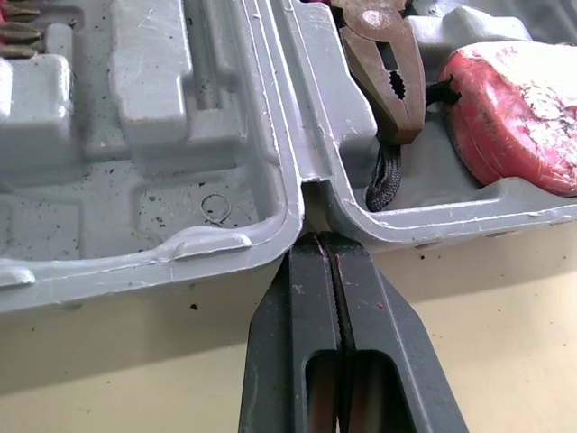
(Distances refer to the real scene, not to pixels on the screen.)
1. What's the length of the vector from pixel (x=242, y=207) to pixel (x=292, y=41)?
It's about 1.9 in.
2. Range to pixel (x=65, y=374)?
Around 3.5 in.
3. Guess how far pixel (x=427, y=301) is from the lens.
I'd say 4.5 in.
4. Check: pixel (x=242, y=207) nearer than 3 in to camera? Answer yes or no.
No
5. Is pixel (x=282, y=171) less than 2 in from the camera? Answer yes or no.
No
